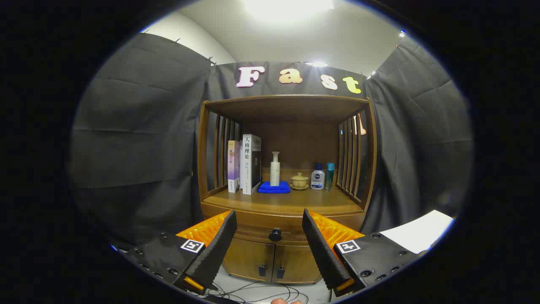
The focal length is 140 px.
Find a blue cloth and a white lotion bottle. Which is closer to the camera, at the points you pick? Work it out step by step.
Blue cloth: at (265, 189), depth ≈ 44.7 cm
White lotion bottle: at (274, 165), depth ≈ 50.2 cm
Depths: 44.7 < 50.2
Closer: blue cloth
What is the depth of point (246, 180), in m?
0.424
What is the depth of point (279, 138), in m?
0.598
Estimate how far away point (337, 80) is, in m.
0.884
